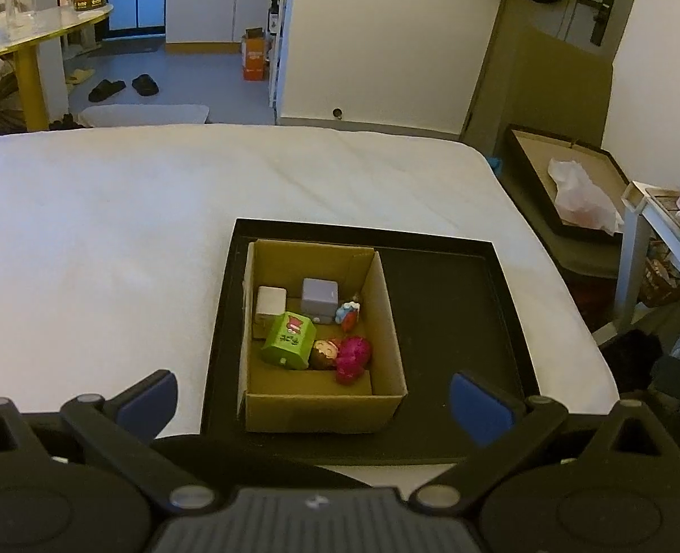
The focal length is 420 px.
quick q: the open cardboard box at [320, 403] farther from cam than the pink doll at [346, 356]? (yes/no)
No.
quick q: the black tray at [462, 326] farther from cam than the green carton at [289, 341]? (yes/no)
Yes.
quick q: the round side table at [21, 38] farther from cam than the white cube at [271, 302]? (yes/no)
Yes.
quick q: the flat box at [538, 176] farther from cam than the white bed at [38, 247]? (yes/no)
Yes.
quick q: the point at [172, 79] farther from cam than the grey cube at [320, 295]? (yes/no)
Yes.
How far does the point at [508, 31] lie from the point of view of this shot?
59.3 in or so.
